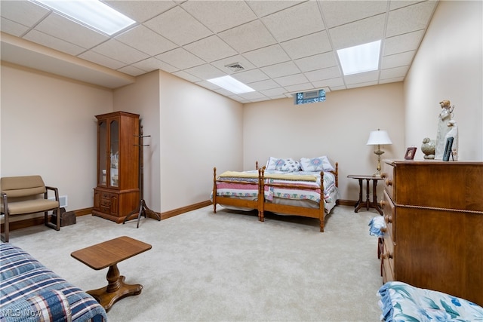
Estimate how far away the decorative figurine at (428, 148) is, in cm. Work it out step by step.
Edge pixels: (427, 137), (427, 159)
True size ≈ 16.7 cm
Size in pixels = 159 − 137 = 22 px
Focal length ≈ 220 px
Depth = focal length × true size ÷ size in pixels = 220 × 16.7 ÷ 22 = 167.0 cm
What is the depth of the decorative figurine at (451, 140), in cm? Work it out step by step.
Edge pixels: (451, 119), (450, 160)
True size ≈ 25.4 cm
Size in pixels = √((451 − 450)² + (160 − 119)²) = 41 px
Depth = focal length × true size ÷ size in pixels = 220 × 25.4 ÷ 41 = 136.3 cm
